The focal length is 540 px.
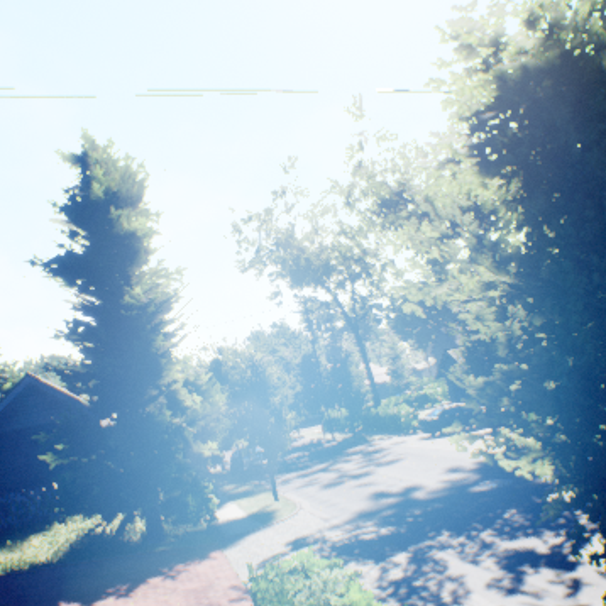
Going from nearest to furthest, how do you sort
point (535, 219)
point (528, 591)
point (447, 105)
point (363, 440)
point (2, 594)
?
point (447, 105)
point (535, 219)
point (528, 591)
point (2, 594)
point (363, 440)

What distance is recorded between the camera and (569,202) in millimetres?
4460

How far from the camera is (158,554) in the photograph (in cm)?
1615

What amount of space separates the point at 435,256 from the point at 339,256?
148 feet

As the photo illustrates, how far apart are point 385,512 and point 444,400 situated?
4486cm

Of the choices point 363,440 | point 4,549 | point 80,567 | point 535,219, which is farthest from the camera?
point 363,440

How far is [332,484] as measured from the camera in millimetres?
23521

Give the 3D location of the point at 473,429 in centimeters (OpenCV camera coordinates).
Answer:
(1021, 772, 3324)

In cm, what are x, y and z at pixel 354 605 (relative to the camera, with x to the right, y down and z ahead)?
(57, 343, 608)

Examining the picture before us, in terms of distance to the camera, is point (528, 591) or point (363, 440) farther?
point (363, 440)

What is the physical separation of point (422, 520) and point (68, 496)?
11061 mm

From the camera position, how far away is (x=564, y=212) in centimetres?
450

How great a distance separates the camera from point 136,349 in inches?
666

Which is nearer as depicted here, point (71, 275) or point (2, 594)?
point (2, 594)

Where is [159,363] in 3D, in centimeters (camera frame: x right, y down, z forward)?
(-485, 206, 1791)

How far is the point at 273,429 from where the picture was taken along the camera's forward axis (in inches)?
853

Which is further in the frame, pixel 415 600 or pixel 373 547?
pixel 373 547

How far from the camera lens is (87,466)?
1635 centimetres

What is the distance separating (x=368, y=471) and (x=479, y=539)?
41.6ft

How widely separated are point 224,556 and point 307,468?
15.2 meters

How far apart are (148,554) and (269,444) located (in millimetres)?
6295

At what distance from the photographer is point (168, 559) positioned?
50.7 ft

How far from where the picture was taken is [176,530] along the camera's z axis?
19.4 meters
